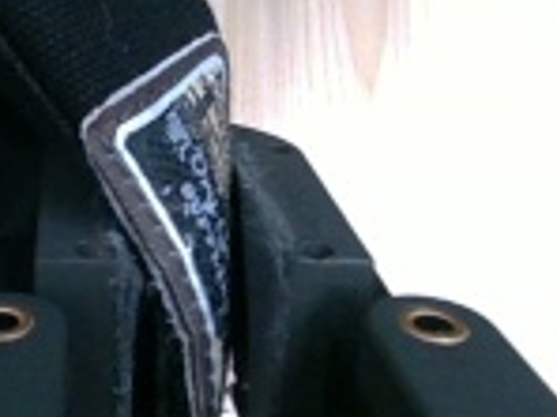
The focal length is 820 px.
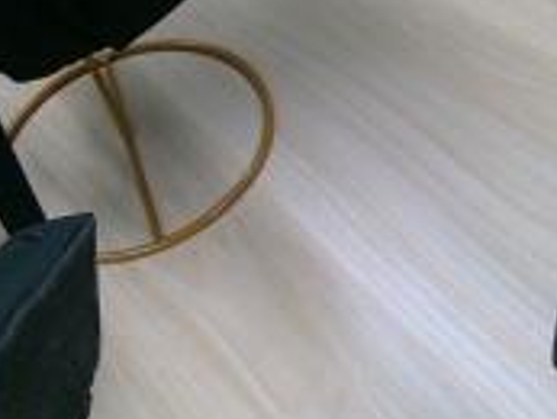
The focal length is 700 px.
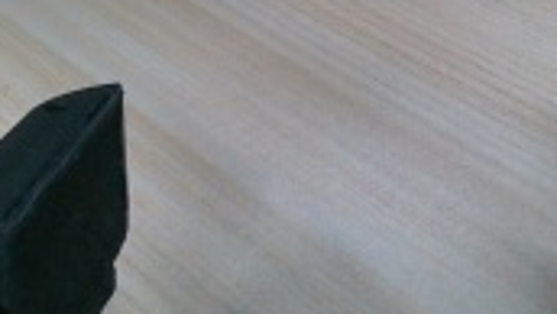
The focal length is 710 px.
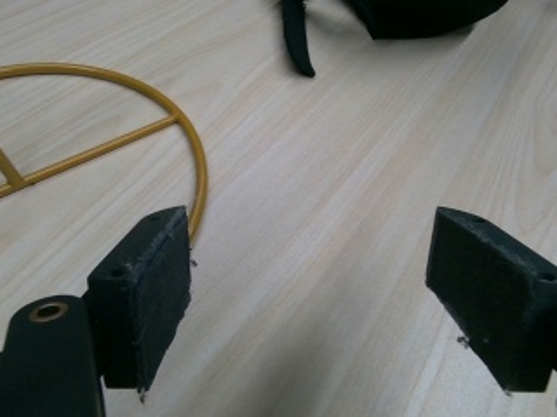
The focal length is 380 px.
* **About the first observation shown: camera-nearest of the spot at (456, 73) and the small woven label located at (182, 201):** the small woven label located at (182, 201)
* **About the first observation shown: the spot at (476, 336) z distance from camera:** 7.5 centimeters
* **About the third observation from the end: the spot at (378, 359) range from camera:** 28.1 centimeters
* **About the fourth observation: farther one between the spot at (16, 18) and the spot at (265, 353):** the spot at (16, 18)
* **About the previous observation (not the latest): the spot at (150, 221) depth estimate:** 13.0 centimeters
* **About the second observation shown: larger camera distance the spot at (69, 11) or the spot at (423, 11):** the spot at (423, 11)
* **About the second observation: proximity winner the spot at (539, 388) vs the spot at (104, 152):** the spot at (539, 388)
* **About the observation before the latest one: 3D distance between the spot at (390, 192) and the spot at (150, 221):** 4.3 centimeters
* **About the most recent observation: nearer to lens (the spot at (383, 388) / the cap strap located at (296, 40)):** the spot at (383, 388)
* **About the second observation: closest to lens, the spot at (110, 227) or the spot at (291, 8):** the spot at (110, 227)
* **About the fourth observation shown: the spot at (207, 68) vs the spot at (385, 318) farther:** the spot at (207, 68)
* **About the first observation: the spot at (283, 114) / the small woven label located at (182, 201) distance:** 14.1 centimeters
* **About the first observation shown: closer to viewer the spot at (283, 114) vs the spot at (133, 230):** the spot at (133, 230)
